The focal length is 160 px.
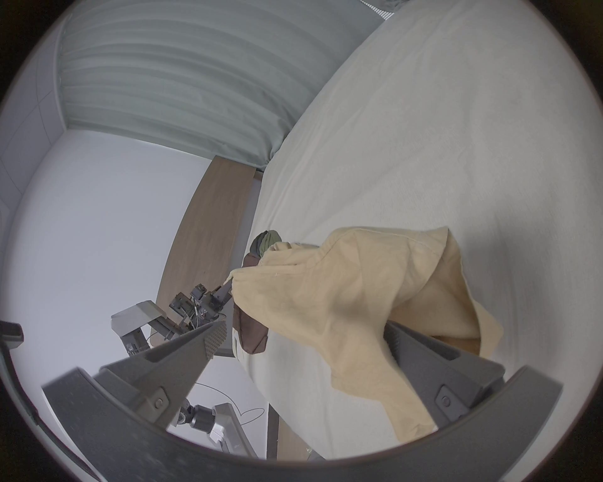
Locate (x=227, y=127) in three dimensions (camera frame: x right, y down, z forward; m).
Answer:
(-0.563, -0.869, 1.023)

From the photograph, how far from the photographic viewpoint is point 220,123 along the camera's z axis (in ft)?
3.23

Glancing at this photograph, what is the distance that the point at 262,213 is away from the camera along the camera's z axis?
930 millimetres

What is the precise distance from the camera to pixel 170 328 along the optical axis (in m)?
0.35

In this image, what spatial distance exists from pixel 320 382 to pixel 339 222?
297mm

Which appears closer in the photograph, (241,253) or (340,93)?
(340,93)

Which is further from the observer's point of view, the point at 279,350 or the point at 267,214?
the point at 267,214

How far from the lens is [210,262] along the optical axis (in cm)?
95.2

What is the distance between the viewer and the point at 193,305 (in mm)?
388

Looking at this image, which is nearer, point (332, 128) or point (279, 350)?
point (279, 350)

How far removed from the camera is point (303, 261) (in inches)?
10.44

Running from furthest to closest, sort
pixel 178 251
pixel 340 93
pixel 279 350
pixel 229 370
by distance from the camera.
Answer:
pixel 178 251
pixel 229 370
pixel 340 93
pixel 279 350

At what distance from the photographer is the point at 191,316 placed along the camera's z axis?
0.38 meters

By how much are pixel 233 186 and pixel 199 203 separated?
1.002 ft

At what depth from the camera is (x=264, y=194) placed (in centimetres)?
104.7

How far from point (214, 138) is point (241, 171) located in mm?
363

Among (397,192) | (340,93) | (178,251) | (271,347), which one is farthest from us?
(178,251)

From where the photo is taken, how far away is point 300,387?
0.862ft

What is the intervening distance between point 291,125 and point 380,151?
1.04m

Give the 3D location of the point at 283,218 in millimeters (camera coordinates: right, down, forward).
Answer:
(-65, -83, 598)

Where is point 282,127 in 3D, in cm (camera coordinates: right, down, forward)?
(-13.5, -81.6, 102.4)

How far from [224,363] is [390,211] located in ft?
3.66

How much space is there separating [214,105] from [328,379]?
4.875 feet
